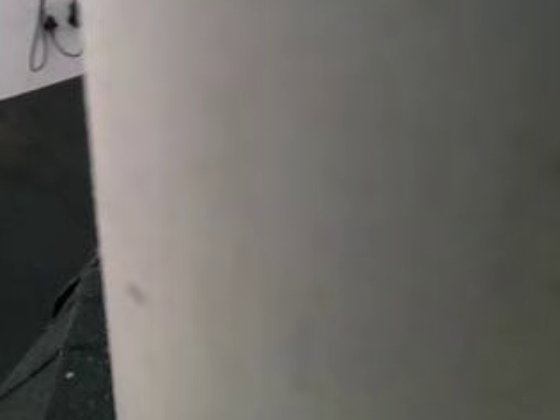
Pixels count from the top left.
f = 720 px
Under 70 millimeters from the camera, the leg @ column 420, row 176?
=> Yes.
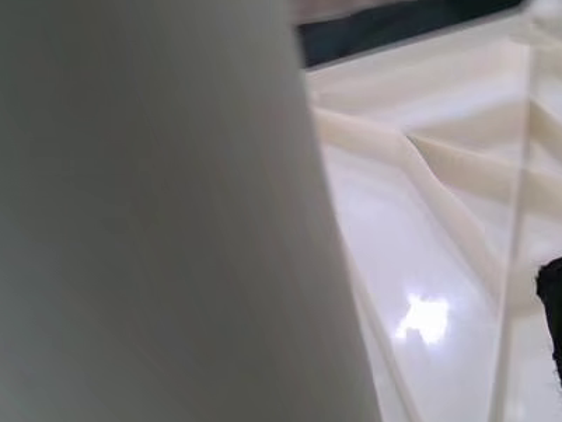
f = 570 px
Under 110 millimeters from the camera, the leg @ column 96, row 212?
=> Yes.
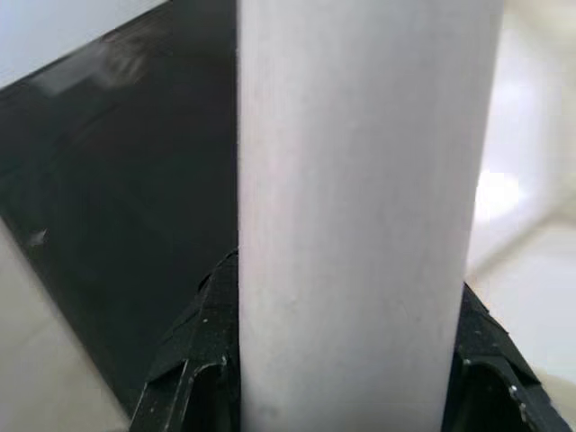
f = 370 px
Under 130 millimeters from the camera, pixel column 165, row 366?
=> Yes.
